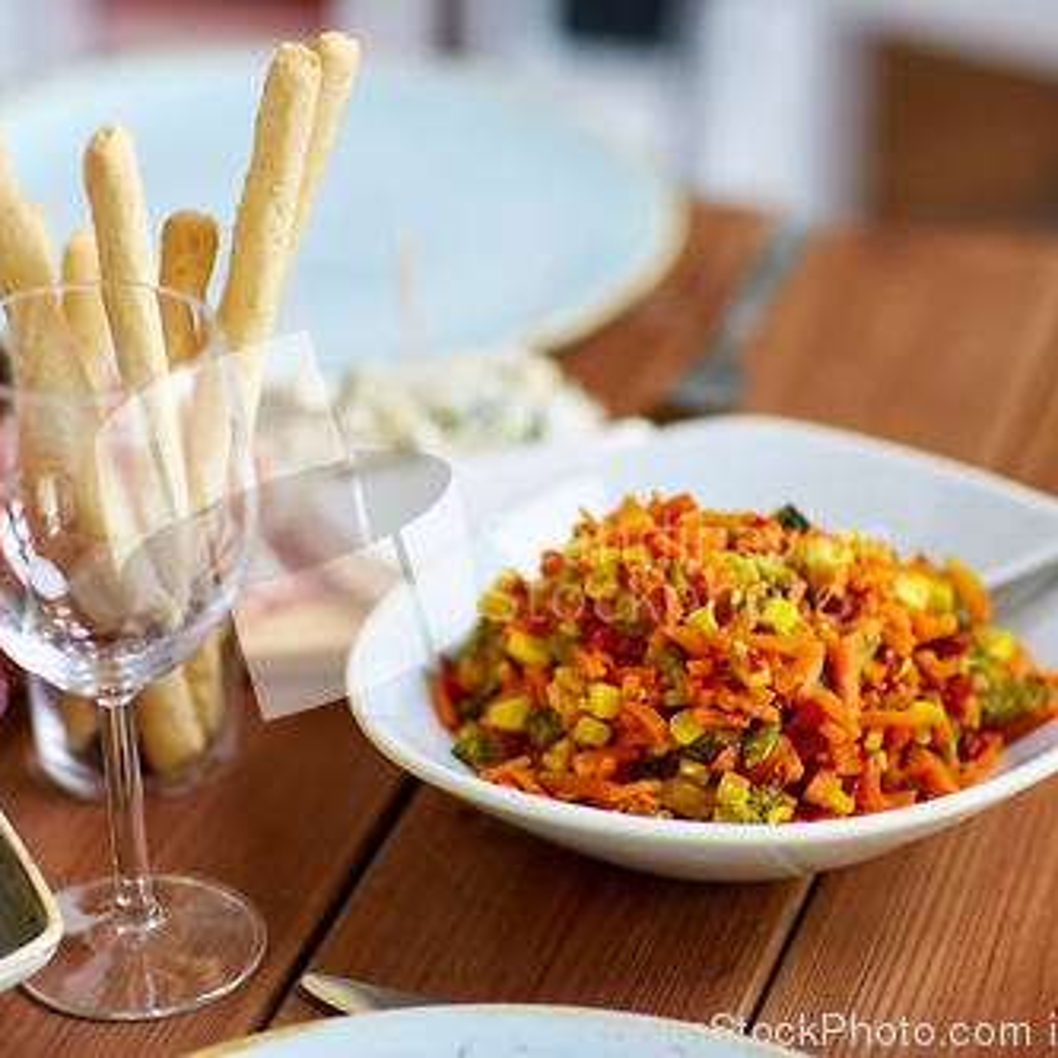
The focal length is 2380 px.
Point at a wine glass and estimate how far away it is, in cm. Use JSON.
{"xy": [103, 595], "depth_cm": 61.7}
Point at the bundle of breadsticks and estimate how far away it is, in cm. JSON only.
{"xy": [150, 338], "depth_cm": 64.2}
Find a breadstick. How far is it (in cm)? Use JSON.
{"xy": [163, 424], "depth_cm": 59.9}
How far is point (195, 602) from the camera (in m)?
0.62
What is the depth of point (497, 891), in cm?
71.4
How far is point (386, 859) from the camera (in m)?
0.73
